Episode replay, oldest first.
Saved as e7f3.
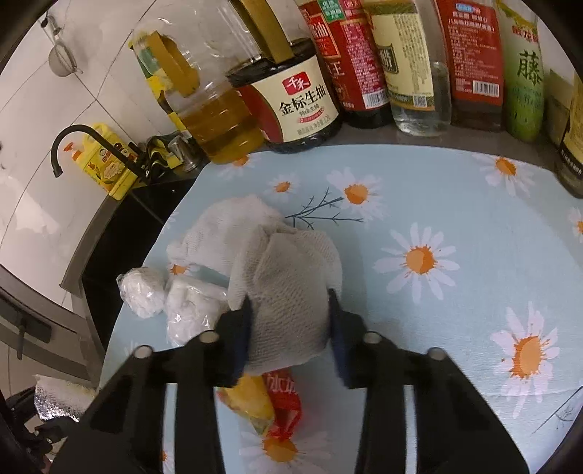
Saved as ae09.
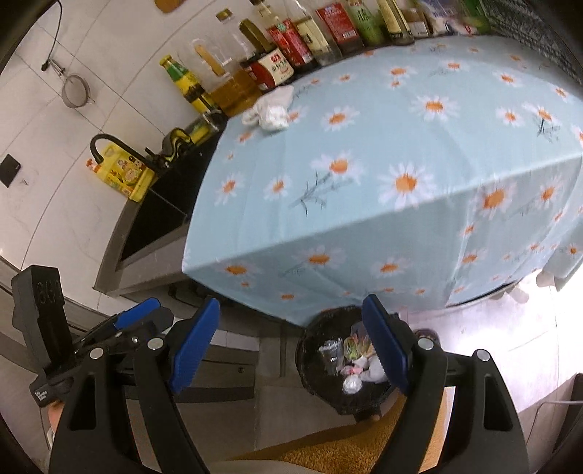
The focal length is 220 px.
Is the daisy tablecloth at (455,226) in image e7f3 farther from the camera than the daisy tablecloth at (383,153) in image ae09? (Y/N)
N
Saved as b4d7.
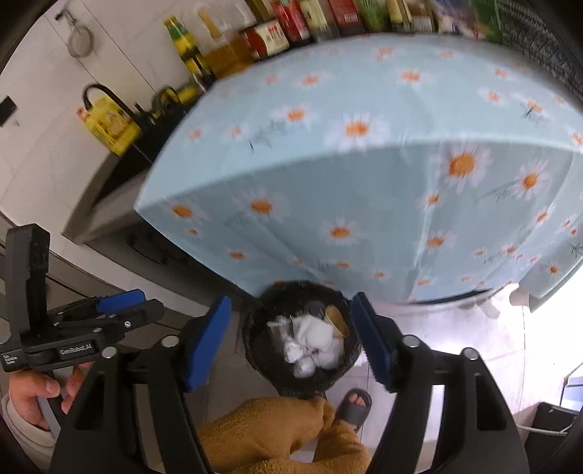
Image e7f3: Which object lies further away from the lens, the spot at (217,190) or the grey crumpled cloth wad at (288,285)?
spot at (217,190)
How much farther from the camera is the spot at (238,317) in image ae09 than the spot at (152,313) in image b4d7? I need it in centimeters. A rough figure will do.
85
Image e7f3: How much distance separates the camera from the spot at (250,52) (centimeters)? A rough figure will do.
17
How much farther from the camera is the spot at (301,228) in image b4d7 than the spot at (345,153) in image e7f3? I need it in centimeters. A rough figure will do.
6
